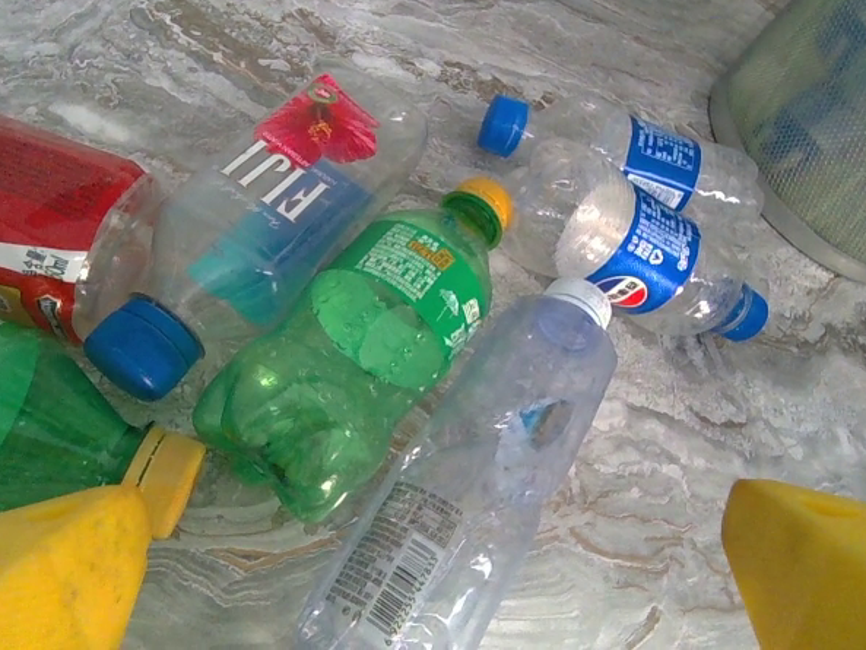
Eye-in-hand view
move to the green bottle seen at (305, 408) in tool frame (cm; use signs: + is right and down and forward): -4, 3, 7
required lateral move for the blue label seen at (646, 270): right
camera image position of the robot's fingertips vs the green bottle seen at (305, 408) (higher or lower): lower
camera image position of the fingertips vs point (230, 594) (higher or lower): higher
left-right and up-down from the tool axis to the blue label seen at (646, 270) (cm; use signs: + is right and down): 10, 3
